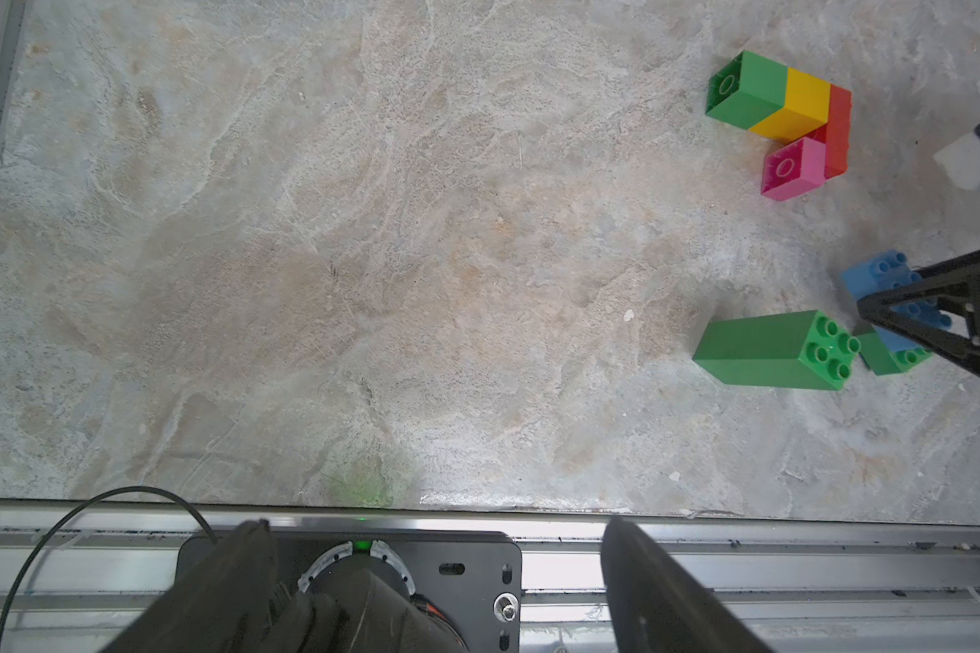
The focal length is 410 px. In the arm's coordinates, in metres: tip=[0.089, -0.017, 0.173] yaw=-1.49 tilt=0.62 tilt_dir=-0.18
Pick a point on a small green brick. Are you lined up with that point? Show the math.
Small green brick: pixel (887, 363)
Spot straight below the gripper: (390, 426)
Offset right in the picture ~ 0.368 m
Offset up in the picture ~ 0.033 m
Picture right, in the arm's axes = (cos(yaw), sin(yaw)) = (cos(-1.49), sin(-1.49)) = (0.081, -0.997)
Picture up, in the arm's axes = (-sin(yaw), cos(yaw)) = (0.997, 0.081)
Move = offset right * picture right + offset up * picture up = 0.368 * (0.081, -0.997) + 0.033 * (0.997, 0.081) = (0.063, -0.364) m
Target = tip + move = (0.089, -0.017) + (0.063, -0.364) = (0.152, -0.381) m
Distance to move = sqrt(0.063**2 + (-0.364)**2) = 0.369 m
Lined up (within 0.02 m)? 0.369 >= 0.02, so no
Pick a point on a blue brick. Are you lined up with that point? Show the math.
Blue brick: pixel (882, 273)
Spot straight below the gripper: (390, 426)
Offset right in the picture ~ 0.360 m
Offset up in the picture ~ 0.095 m
Picture right, in the arm's axes = (cos(yaw), sin(yaw)) = (cos(-1.49), sin(-1.49)) = (0.081, -0.997)
Picture up, in the arm's axes = (-sin(yaw), cos(yaw)) = (0.997, 0.081)
Move = offset right * picture right + offset up * picture up = 0.360 * (0.081, -0.997) + 0.095 * (0.997, 0.081) = (0.124, -0.351) m
Target = tip + move = (0.089, -0.017) + (0.124, -0.351) = (0.213, -0.368) m
Distance to move = sqrt(0.124**2 + (-0.351)**2) = 0.372 m
Lined up (within 0.02 m)? 0.372 >= 0.02, so no
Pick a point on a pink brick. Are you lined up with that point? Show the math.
Pink brick: pixel (793, 168)
Spot straight below the gripper: (390, 426)
Offset right in the picture ~ 0.295 m
Offset up in the picture ~ 0.168 m
Picture right, in the arm's axes = (cos(yaw), sin(yaw)) = (cos(-1.49), sin(-1.49)) = (0.081, -0.997)
Picture up, in the arm's axes = (-sin(yaw), cos(yaw)) = (0.997, 0.081)
Move = offset right * picture right + offset up * picture up = 0.295 * (0.081, -0.997) + 0.168 * (0.997, 0.081) = (0.191, -0.281) m
Target = tip + move = (0.089, -0.017) + (0.191, -0.281) = (0.280, -0.298) m
Distance to move = sqrt(0.191**2 + (-0.281)**2) = 0.340 m
Lined up (within 0.02 m)? 0.340 >= 0.02, so no
